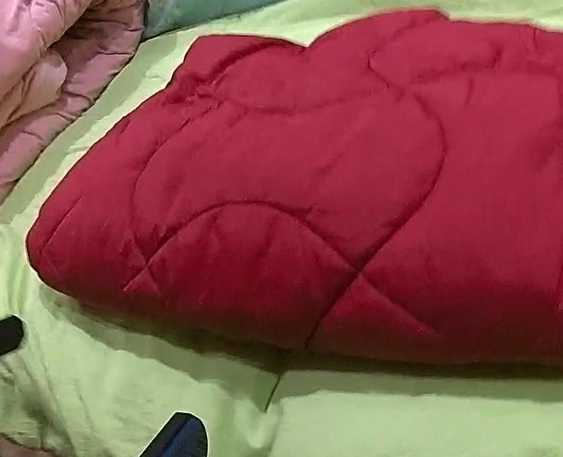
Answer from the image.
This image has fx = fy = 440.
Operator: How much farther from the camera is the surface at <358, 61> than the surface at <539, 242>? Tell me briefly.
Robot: By about 15.4cm.
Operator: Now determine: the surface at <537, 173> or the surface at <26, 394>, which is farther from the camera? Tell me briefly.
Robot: I'd go with the surface at <26, 394>.
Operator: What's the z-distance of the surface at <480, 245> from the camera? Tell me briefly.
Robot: I'd estimate 17.4cm.
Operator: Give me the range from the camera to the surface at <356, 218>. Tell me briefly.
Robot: About 20.6cm from the camera.
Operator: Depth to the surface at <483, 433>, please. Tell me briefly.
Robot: That's 17.2cm.
